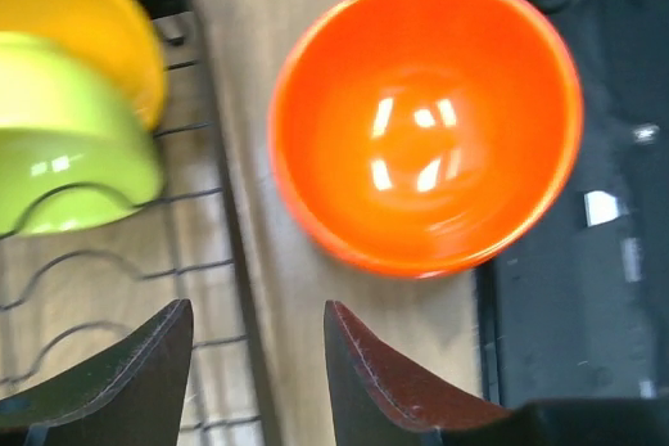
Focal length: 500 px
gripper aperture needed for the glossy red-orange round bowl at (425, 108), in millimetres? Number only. 114
